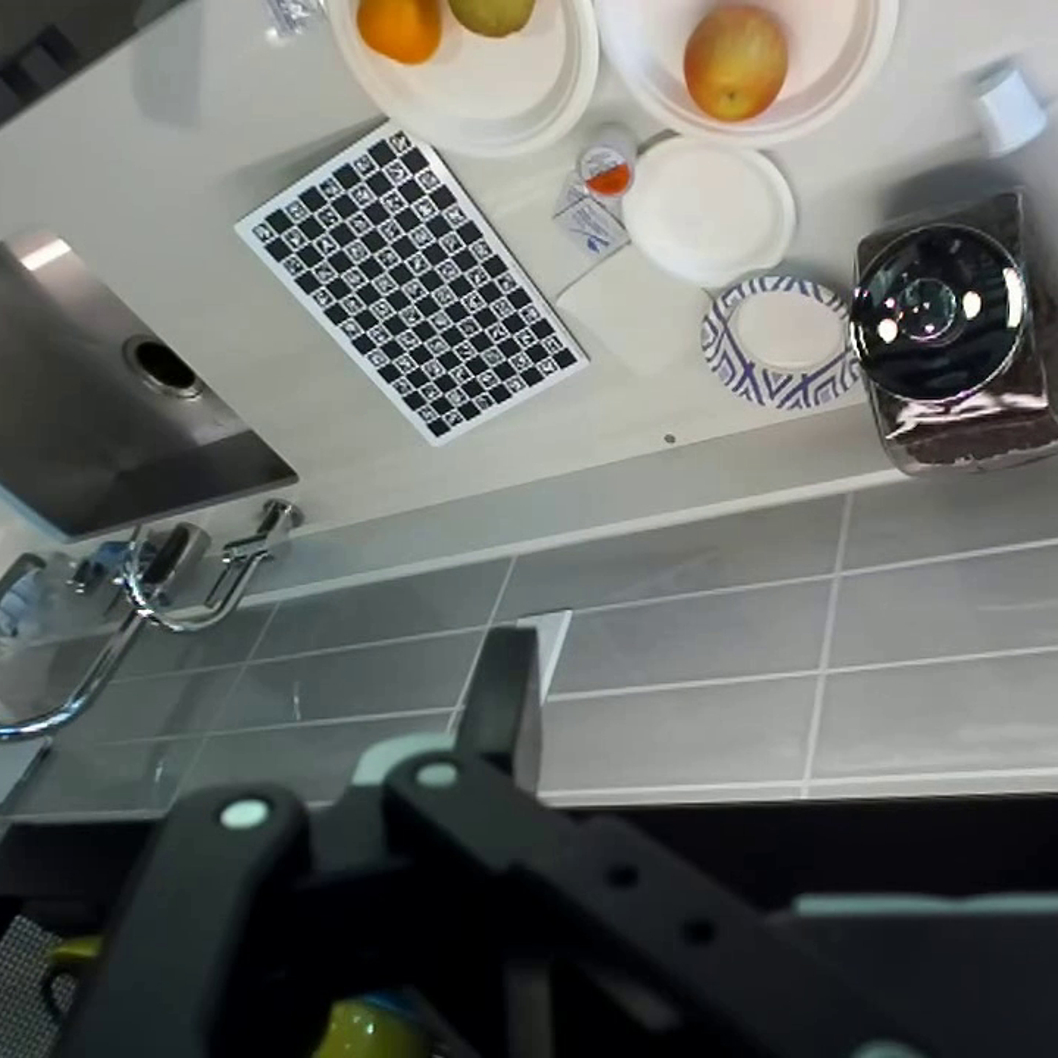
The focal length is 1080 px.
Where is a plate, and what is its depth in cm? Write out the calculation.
Position in the image: (491, 100)
Edges: (356, 78), (597, 78)
Apparent size = 597 − 356 = 241 px
True size ≈ 19.5 cm
Distance from the camera = focal length × true size ÷ apparent size = 1080 × 19.5 ÷ 241 = 87.4 cm
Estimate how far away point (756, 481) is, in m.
1.04
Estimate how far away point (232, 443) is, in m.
1.31
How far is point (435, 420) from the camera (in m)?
1.11
